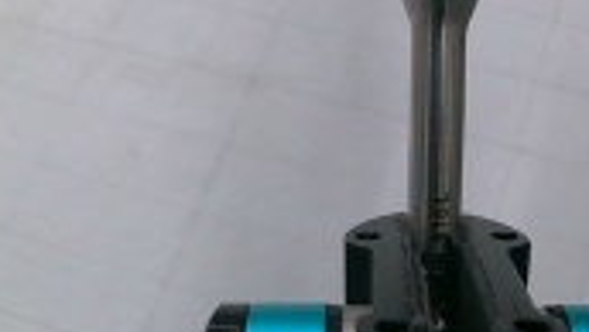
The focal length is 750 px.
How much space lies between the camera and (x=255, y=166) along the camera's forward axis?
0.635 feet

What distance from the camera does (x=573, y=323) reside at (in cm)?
7.7

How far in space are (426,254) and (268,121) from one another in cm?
10.8

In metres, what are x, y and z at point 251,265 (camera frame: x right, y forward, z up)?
(-0.010, 0.182, -0.024)

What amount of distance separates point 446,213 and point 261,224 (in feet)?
0.307

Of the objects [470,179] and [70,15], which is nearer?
[470,179]

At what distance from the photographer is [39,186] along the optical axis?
0.202m

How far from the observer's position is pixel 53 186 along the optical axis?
201 millimetres

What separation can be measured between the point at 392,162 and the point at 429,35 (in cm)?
9.5

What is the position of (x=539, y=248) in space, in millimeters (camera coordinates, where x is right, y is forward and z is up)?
(58, 171, -19)

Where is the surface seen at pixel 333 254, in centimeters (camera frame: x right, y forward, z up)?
(1.0, 17.9, -2.2)

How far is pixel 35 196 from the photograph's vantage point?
0.659 ft

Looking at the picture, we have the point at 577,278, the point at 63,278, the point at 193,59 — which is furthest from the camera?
the point at 193,59

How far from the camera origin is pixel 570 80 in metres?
0.189

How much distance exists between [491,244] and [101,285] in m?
0.120

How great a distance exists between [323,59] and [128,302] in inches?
3.21

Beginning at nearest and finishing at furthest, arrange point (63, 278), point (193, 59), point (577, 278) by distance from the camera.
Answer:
point (577, 278)
point (63, 278)
point (193, 59)

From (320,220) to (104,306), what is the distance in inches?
2.23

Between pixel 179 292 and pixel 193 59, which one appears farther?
pixel 193 59

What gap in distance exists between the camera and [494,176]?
0.181 m

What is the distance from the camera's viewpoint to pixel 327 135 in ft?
0.637

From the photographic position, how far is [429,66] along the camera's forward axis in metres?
0.095
